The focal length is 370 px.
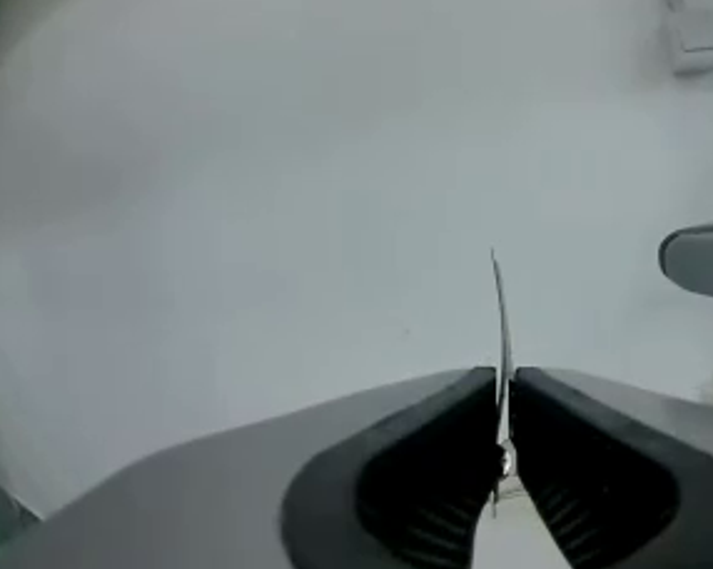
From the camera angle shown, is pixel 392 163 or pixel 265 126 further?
pixel 265 126

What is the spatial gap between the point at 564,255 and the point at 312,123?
1.529 feet

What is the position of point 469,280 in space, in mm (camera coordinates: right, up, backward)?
(163, 2, -541)

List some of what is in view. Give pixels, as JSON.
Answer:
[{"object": "stick", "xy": [507, 355]}]

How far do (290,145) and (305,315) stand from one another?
290 mm

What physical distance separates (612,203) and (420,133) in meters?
0.310

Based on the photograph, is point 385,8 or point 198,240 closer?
point 385,8

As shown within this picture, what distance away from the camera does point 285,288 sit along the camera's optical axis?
0.691m

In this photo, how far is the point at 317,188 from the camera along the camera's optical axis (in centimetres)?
63.5

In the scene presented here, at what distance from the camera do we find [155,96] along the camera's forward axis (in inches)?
31.95

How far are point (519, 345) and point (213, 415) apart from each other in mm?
641

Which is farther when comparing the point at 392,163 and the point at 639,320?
the point at 392,163

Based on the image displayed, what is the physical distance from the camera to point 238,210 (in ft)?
2.361

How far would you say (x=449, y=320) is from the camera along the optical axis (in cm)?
56.5

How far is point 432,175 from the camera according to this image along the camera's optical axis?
54.2 cm

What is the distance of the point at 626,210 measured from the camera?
0.419m

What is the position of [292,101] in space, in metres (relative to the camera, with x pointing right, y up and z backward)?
(-0.128, 0.313, -0.638)

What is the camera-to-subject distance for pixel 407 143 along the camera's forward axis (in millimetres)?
552
